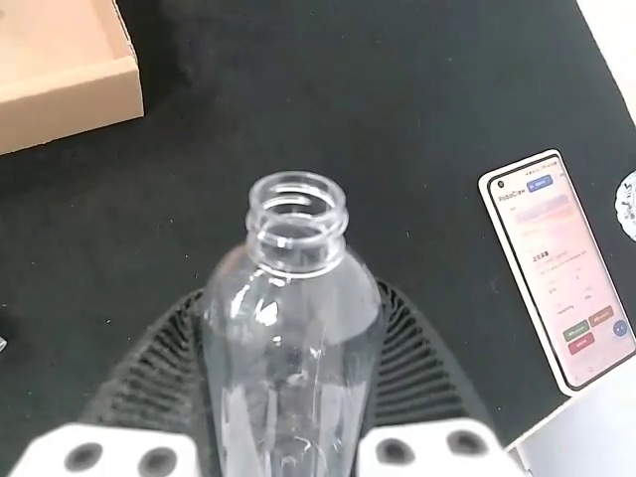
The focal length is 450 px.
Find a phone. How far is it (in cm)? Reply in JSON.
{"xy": [556, 262], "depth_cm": 30.8}
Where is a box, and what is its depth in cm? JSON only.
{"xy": [61, 83], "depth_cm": 20.2}
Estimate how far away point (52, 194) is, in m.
0.24
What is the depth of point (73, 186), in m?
0.24
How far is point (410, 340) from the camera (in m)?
0.10
